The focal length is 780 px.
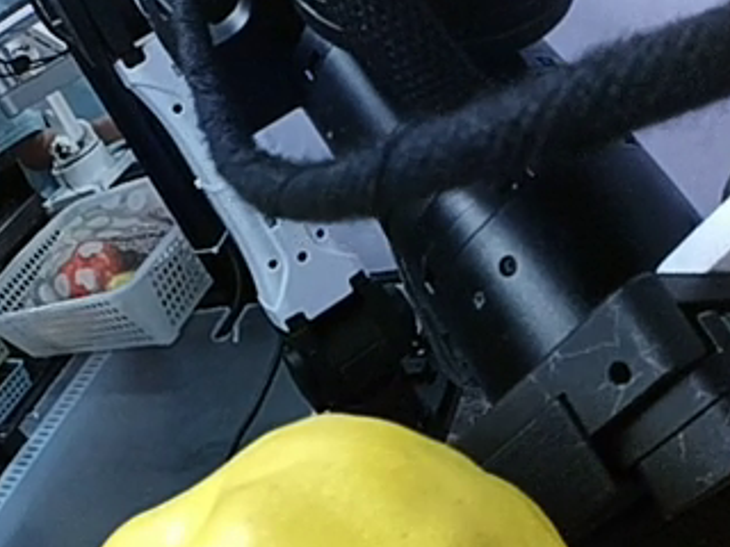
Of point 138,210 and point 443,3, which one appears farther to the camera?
point 138,210

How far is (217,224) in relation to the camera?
2.631ft

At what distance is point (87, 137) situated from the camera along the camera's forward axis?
4.344ft

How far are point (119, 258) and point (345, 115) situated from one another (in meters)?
0.724

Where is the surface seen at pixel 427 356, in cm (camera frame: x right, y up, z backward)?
(4.9, -6.5, -61.2)

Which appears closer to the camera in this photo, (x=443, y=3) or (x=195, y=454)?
(x=443, y=3)

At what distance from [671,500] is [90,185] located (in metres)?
1.316

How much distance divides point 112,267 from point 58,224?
0.262 metres

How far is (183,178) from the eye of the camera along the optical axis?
0.760 meters

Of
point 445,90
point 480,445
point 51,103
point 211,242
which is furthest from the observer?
point 51,103

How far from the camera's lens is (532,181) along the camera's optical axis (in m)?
0.137

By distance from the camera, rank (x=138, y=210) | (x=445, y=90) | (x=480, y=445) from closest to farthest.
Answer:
(x=480, y=445) < (x=445, y=90) < (x=138, y=210)

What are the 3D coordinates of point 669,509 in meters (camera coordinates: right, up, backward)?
(0.040, -0.029, -0.093)

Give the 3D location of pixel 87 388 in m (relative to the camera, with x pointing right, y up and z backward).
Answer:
(-0.312, -0.127, -0.837)

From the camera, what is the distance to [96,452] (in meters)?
0.725

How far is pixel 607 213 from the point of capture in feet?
0.432

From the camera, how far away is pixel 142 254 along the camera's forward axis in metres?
0.831

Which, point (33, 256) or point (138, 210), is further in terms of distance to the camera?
point (33, 256)

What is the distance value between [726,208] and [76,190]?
1.329m

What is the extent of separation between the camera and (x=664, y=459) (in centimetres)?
9.3

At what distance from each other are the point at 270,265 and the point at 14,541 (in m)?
0.425

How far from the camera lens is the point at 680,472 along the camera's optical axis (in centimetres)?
9.2

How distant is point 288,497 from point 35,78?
2.880ft
